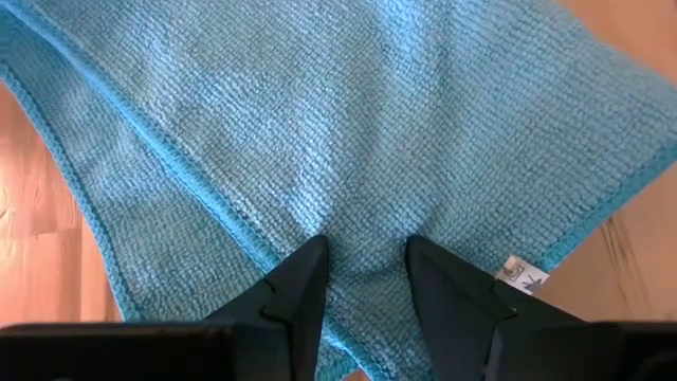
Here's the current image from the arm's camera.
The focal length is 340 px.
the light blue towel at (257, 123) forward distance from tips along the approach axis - 0.017 m.
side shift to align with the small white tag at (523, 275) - Right: 0.041 m.
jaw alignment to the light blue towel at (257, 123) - Left: 0.038 m / up: 0.039 m.
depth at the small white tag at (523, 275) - 0.096 m.
